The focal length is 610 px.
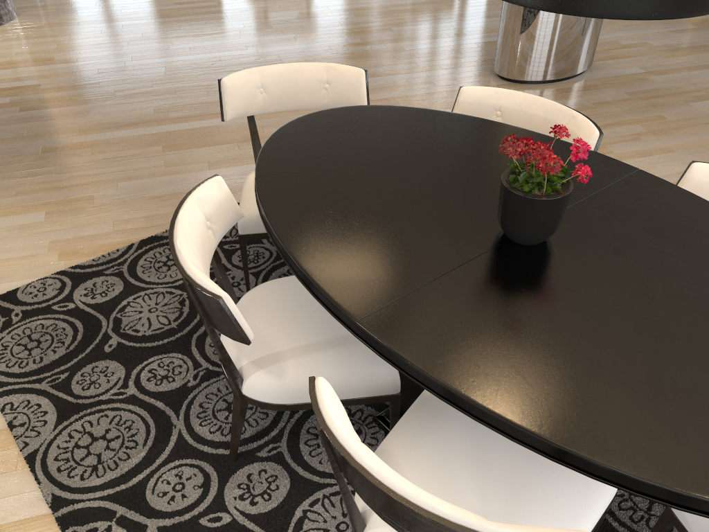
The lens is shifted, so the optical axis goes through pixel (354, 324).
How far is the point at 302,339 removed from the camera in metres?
1.88

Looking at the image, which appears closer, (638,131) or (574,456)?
(574,456)

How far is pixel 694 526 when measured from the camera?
1491mm

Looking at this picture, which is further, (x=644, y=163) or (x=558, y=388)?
(x=644, y=163)

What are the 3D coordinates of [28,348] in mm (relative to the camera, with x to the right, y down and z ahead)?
(-1318, 98, 2467)

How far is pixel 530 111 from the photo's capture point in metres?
2.37

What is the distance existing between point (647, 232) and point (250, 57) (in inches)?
163

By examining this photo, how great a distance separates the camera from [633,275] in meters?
1.59

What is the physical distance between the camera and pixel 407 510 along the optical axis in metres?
1.07

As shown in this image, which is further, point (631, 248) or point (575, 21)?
point (575, 21)

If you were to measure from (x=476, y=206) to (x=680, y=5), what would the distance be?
32.6 inches

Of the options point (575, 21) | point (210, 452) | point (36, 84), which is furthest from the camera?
point (36, 84)

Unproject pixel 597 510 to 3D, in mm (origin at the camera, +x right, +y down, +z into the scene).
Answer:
(589, 450, 1483)

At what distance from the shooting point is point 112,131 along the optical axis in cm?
397

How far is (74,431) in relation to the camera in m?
2.15

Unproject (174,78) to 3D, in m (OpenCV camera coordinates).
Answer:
(-1.37, -1.87, 4.66)

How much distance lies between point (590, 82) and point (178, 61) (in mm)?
3222

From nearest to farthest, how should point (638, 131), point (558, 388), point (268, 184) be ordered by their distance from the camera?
point (558, 388)
point (268, 184)
point (638, 131)

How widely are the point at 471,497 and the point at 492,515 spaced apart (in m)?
0.06

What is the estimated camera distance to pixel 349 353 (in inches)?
72.4

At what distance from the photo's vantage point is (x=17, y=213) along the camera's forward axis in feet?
10.7

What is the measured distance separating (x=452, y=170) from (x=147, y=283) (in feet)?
4.97

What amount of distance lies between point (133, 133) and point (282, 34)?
212 cm
